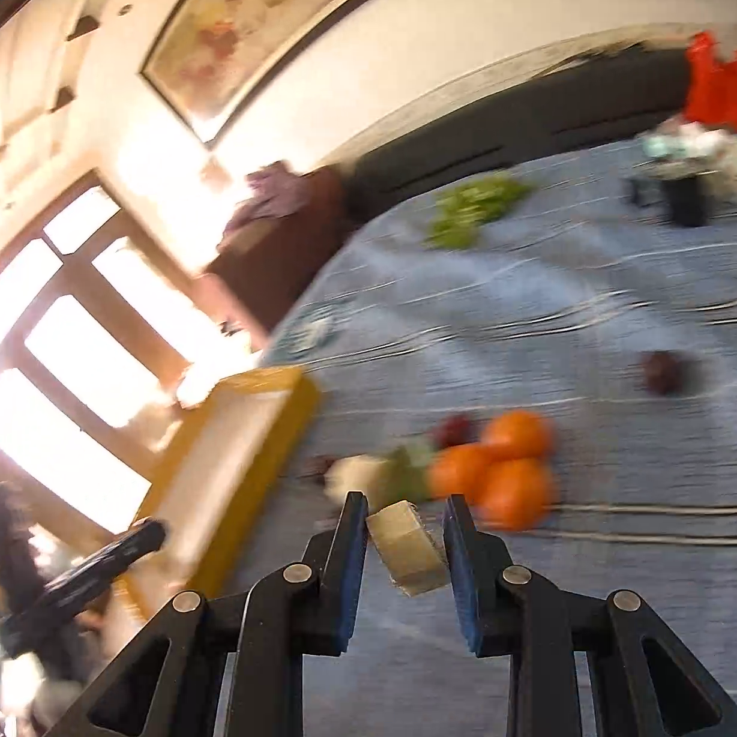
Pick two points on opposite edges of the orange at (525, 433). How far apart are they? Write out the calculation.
Real span ≈ 4.1 cm
Endpoints: (481, 437), (552, 431)
Span in pixels = √((552 - 481)² + (437 - 431)²) = 71 px
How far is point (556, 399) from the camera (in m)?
0.222
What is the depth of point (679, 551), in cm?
12.5
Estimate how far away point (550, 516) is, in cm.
17.8
